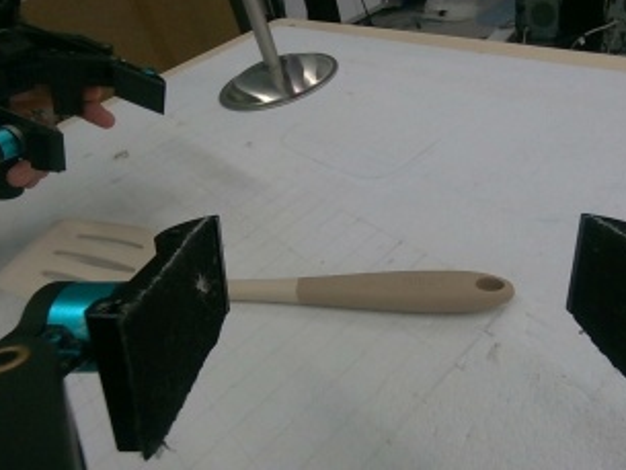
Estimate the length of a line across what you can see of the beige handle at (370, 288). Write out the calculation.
Actual size ≈ 1.9 cm
Endpoints: (370, 273), (370, 308)
Size in the image = 308 - 273 = 35 px
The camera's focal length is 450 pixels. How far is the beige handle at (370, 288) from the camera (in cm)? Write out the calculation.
Distance = focal length * actual size / size in the image = 450 * 1.9 / 35 = 24.4 cm
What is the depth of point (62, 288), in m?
0.076
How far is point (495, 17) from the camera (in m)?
2.341
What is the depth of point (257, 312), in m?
0.264
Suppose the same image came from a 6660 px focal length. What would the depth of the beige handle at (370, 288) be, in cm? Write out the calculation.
Distance = focal length * actual size / size in the image = 6660 * 1.9 / 35 = 361.5 cm
